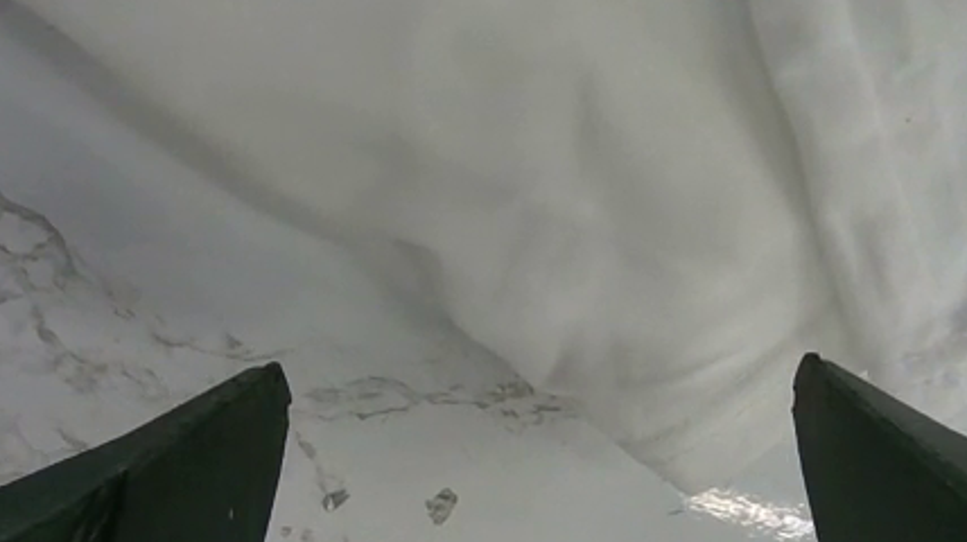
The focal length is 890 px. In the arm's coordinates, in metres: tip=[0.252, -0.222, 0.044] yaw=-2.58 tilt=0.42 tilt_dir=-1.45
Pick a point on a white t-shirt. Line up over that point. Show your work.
White t-shirt: at (715, 66)
Spot straight below the gripper: (506, 282)
Gap right in the picture ≈ 0.041 m
Gap up in the picture ≈ 0.042 m
Picture right, in the arm's axes = (cos(yaw), sin(yaw)) = (cos(-2.58), sin(-2.58)) = (-0.846, -0.533)
Picture up, in the arm's axes = (-sin(yaw), cos(yaw)) = (0.533, -0.846)
Move = gap right * picture right + gap up * picture up = 0.041 * (-0.846, -0.533) + 0.042 * (0.533, -0.846) = (-0.012, -0.057) m
Target = tip + move = (0.252, -0.222) + (-0.012, -0.057) = (0.240, -0.279) m
Distance to move = sqrt((-0.012)^2 + (-0.057)^2) = 0.058 m
Lined up before the move (within 0.02 m)? 0.058 >= 0.02, so no
